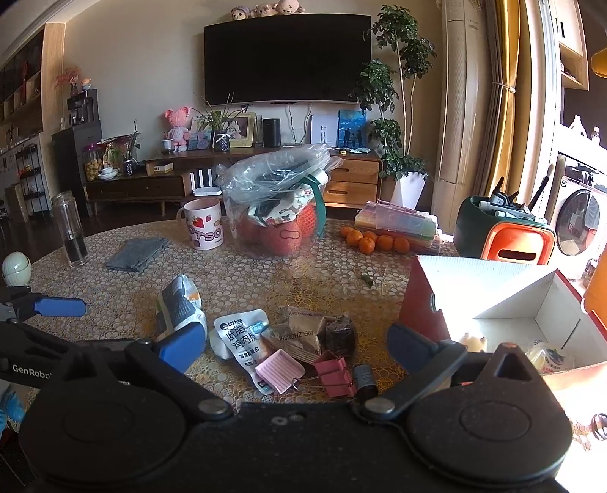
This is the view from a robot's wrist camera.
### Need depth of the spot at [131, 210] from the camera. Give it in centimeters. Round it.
Estimated at 217 centimeters.

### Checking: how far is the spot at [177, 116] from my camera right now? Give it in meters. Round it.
About 1.91 meters from the camera.

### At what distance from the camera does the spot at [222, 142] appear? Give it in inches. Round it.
Somewhere near 71 inches.

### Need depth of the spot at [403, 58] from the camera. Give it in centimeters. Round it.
It's 138 centimeters away.

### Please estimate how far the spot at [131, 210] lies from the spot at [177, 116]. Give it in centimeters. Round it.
The distance is about 91 centimeters.

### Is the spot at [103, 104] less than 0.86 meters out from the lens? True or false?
false

